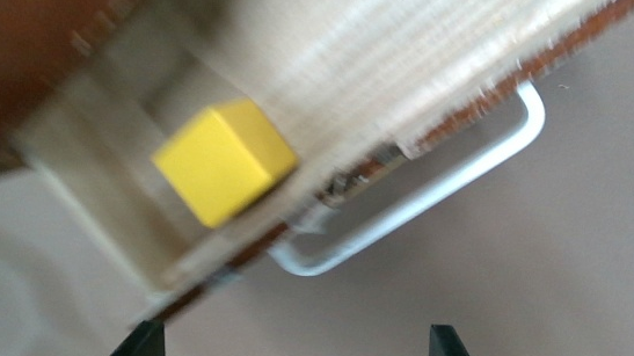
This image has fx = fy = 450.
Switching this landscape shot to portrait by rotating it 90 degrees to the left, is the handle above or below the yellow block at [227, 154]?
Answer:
Above.
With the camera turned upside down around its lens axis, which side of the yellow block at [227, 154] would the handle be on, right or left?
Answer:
Left.
